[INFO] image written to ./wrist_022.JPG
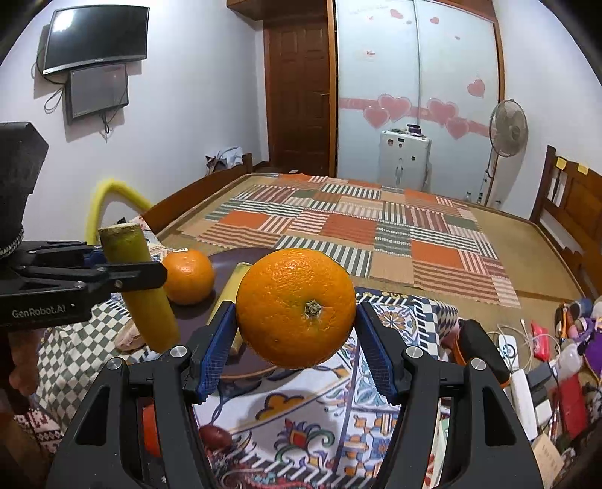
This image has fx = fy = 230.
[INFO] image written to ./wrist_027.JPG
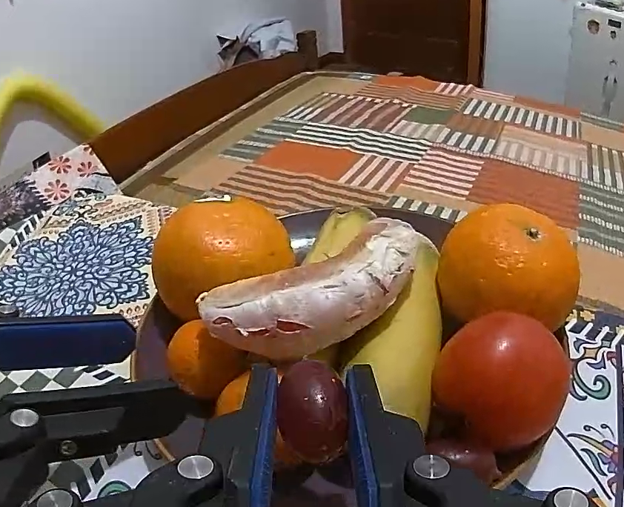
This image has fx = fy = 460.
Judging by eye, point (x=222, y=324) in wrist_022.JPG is 0.10 metres from the camera.
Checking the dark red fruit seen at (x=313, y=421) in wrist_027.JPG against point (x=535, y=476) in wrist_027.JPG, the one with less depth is the dark red fruit seen at (x=313, y=421) in wrist_027.JPG.
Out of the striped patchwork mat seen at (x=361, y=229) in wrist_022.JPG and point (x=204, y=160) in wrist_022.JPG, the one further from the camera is point (x=204, y=160) in wrist_022.JPG.
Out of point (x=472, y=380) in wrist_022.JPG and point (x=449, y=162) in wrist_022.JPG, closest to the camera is point (x=472, y=380) in wrist_022.JPG.
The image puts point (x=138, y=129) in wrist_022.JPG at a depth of 1.10 metres.
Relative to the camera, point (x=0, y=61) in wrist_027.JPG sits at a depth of 1.00 metres.
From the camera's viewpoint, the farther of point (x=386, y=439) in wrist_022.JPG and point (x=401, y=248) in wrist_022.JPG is point (x=401, y=248) in wrist_022.JPG.
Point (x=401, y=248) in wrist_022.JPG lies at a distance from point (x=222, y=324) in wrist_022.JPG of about 0.69 metres.
